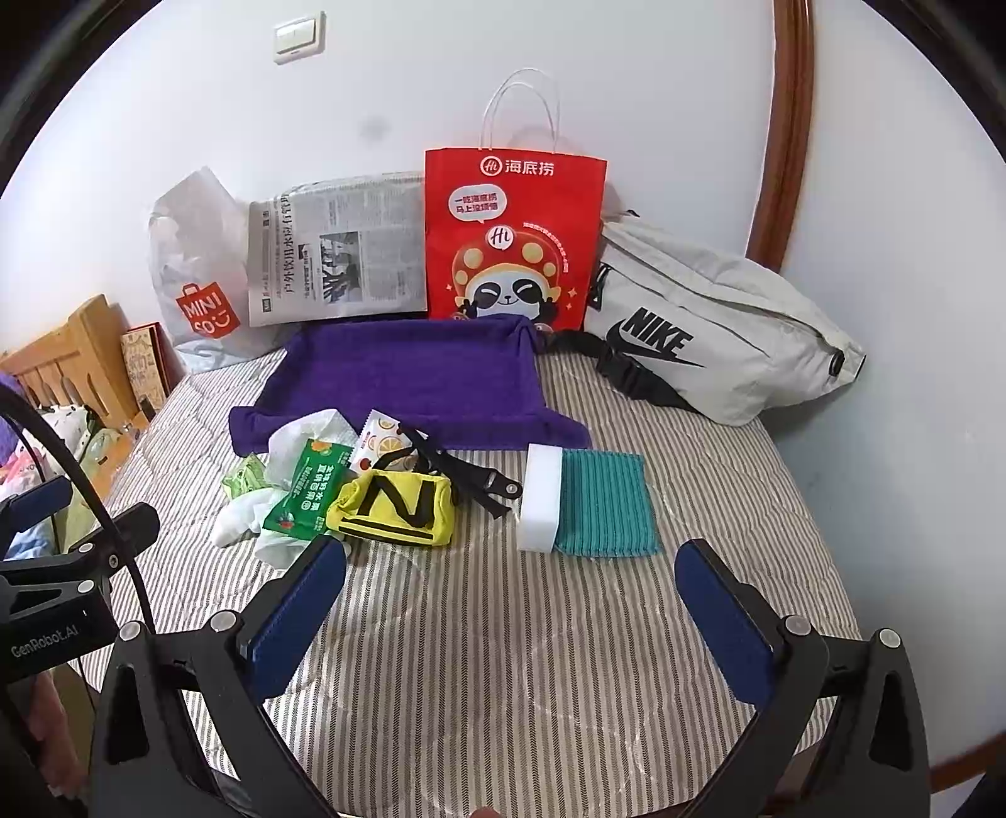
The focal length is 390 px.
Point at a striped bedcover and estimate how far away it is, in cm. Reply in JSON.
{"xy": [469, 674], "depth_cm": 23.6}
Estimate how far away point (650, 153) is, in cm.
46.3
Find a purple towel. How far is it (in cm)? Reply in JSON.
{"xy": [463, 382], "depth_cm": 47.3}
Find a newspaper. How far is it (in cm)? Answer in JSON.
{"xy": [337, 248], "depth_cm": 45.7}
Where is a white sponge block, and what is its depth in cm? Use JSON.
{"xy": [542, 476], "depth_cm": 31.2}
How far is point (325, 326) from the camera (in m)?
0.506
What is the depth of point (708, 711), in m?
0.206
